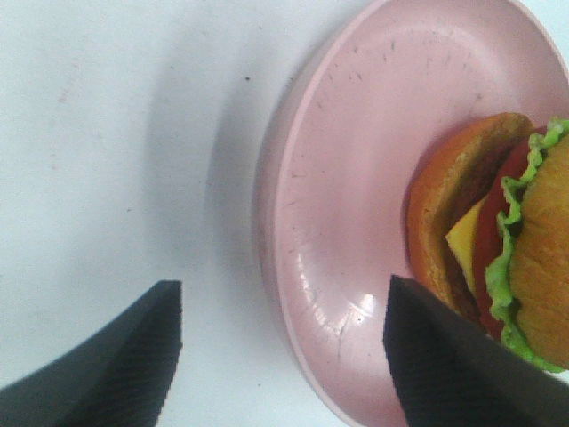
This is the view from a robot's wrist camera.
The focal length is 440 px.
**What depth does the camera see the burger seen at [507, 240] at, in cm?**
17.1 cm or so.

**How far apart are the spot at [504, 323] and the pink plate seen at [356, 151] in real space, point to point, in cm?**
Around 9.4 cm, point to point.

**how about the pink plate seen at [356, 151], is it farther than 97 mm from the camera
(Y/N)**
Y

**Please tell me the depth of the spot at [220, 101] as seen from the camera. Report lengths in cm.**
About 17.6 cm.

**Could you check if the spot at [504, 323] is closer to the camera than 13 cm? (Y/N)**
N

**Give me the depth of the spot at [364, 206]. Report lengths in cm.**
That's 21.0 cm.

